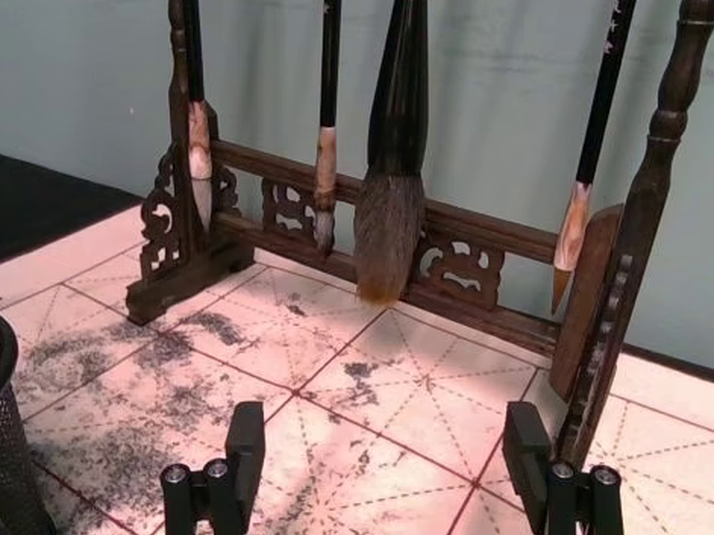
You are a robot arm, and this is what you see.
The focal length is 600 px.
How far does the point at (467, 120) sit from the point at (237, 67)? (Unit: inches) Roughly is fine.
That's roughly 7 in.
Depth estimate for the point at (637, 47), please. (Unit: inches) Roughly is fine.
12 in from the camera.
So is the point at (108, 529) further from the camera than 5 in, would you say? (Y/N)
Y
